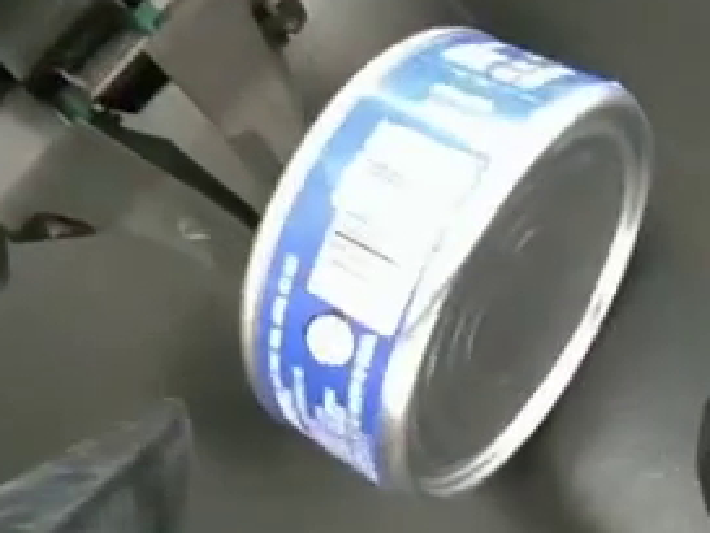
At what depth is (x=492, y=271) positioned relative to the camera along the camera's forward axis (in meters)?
0.134

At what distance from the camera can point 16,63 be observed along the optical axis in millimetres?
153

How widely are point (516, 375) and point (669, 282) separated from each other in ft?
0.166

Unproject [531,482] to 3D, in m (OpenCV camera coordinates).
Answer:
(0.040, 0.049, 0.188)

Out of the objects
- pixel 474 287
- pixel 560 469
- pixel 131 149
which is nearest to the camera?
pixel 474 287

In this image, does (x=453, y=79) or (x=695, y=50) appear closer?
(x=453, y=79)

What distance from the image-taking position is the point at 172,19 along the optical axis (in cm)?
15.6

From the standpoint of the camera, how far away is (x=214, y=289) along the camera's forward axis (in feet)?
0.812

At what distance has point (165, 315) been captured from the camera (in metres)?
0.253

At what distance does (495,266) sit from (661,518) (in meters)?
0.078

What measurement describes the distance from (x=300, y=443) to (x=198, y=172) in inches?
3.03

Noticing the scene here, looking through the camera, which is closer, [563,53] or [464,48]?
[464,48]

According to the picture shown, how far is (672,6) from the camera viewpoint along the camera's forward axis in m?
0.207

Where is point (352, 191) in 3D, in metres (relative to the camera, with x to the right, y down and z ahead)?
(0.000, -0.011, 0.131)

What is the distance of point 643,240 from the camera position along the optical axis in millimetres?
193

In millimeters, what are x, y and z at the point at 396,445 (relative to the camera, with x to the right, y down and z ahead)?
(7, 28, 133)

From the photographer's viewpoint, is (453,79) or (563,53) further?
(563,53)

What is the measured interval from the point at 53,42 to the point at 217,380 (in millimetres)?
112

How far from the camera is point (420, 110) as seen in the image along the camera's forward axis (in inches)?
5.23

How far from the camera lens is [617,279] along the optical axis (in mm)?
178

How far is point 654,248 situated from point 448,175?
3.35 inches

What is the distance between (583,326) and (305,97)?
0.118 metres

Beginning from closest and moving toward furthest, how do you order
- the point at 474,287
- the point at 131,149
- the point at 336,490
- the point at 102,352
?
1. the point at 474,287
2. the point at 131,149
3. the point at 336,490
4. the point at 102,352
